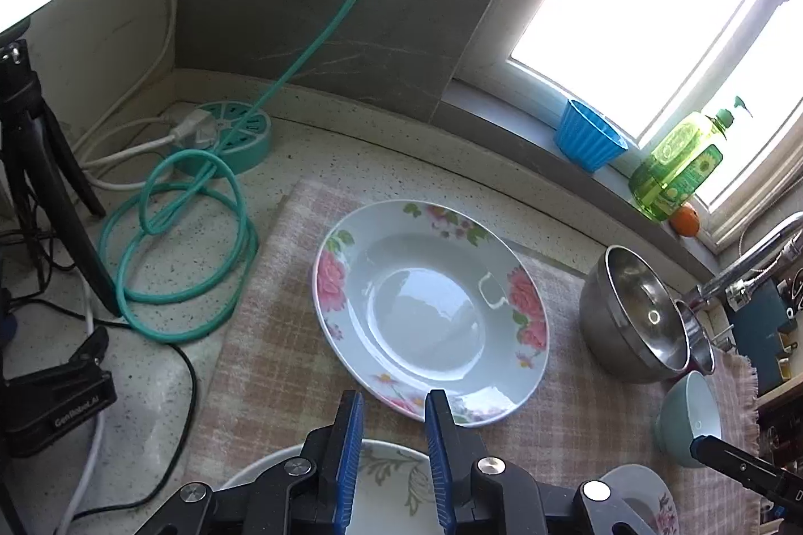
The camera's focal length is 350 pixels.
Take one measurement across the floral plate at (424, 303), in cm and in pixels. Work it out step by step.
True span ≈ 17.6 cm
Edge pixels: (332, 230), (530, 394)
Span in pixels = sqrt((530 - 332)^2 + (394 - 230)^2) = 257 px
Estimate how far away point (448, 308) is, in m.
0.273
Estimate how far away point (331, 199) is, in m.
0.289
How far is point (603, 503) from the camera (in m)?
0.060
